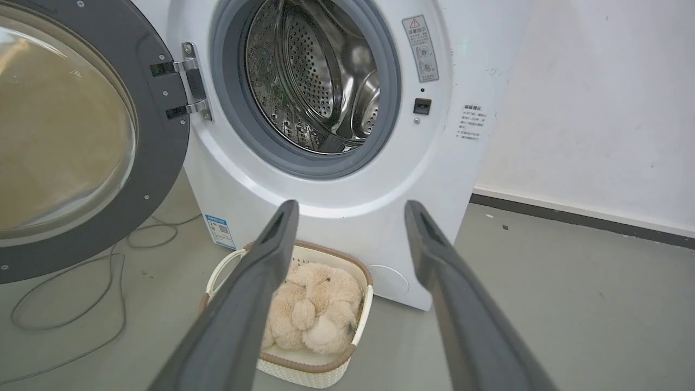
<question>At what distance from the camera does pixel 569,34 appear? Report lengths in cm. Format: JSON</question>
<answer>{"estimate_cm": 62.8}</answer>
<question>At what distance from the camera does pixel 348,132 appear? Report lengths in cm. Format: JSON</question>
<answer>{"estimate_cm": 86.0}</answer>
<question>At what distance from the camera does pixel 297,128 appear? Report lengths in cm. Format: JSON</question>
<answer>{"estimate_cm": 80.7}</answer>
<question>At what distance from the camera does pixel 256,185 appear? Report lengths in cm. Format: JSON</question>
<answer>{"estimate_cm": 58.5}</answer>
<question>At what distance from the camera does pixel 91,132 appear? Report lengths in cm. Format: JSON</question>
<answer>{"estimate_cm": 36.6}</answer>
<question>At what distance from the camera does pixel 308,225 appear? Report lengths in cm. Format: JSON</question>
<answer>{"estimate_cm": 57.8}</answer>
